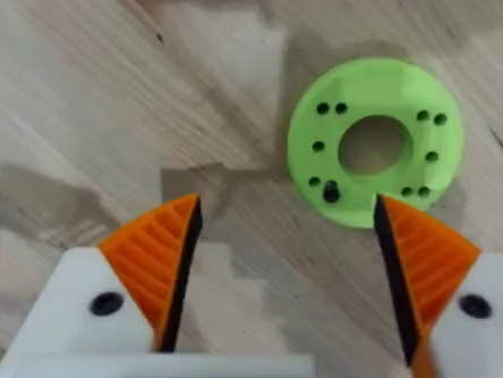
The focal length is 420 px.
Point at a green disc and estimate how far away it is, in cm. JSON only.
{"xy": [370, 87], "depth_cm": 19.9}
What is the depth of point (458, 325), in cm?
11.0
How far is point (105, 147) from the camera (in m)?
0.231
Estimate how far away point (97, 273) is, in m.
0.132
